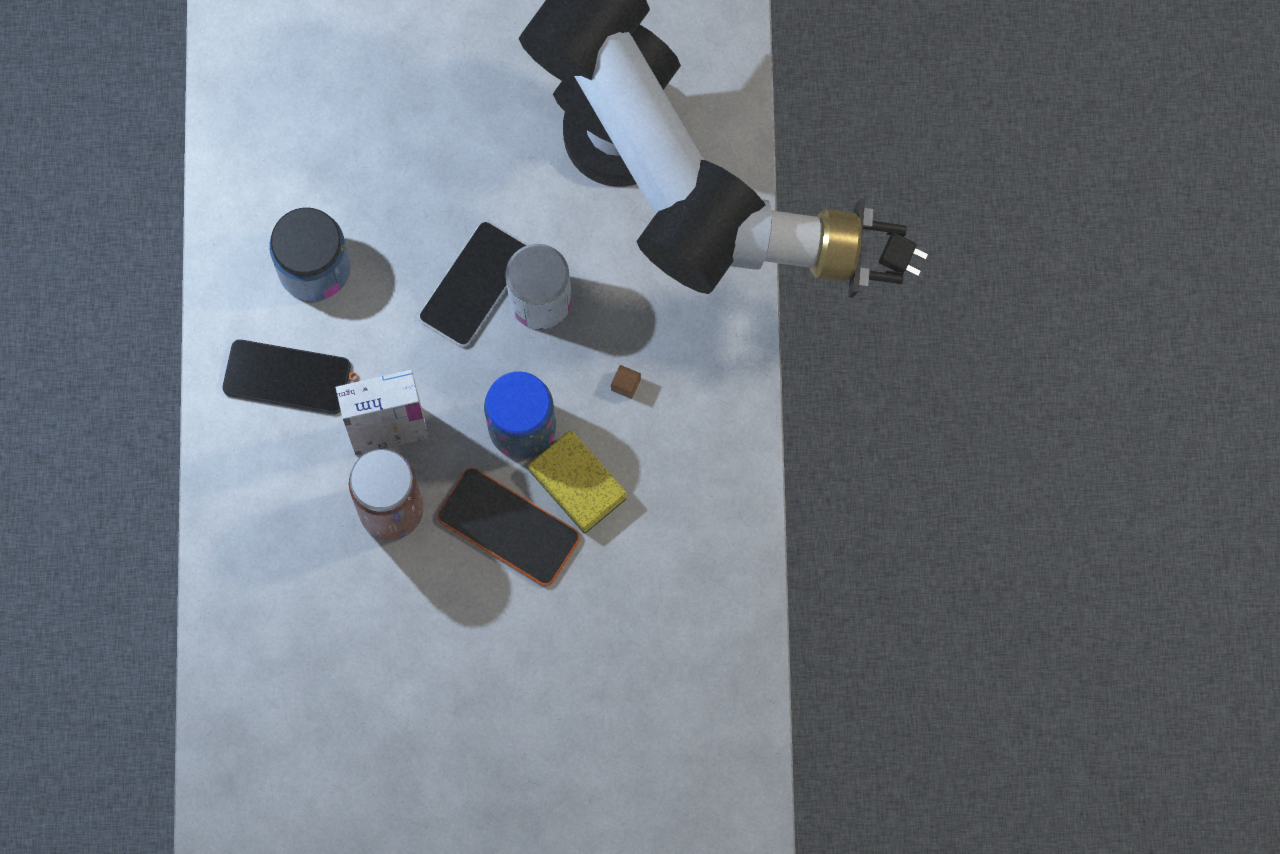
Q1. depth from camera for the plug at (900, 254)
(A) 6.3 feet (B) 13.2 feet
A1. B

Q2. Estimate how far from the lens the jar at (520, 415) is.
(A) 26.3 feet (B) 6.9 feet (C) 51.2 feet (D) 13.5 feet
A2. D

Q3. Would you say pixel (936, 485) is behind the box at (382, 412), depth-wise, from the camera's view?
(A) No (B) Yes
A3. B

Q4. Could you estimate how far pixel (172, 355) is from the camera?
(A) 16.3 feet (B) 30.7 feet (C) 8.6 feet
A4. A

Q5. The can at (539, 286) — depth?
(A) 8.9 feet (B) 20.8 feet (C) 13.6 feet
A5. C

